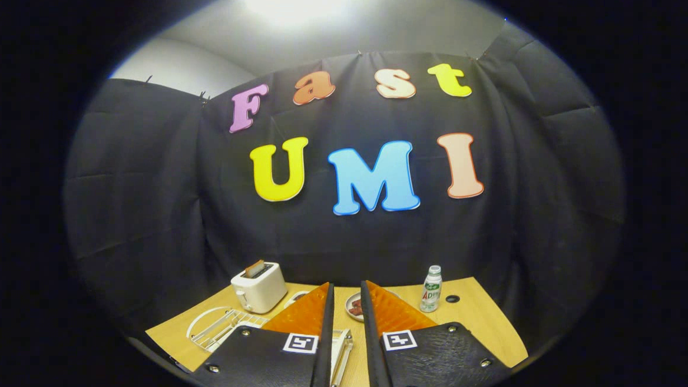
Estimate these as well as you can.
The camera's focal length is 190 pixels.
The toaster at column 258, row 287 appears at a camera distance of 522 mm.
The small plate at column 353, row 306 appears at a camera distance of 545 mm.
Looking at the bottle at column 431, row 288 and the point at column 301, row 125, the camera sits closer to the bottle at column 431, row 288.
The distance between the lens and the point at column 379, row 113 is 776 mm.
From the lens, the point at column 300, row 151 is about 833 mm away.
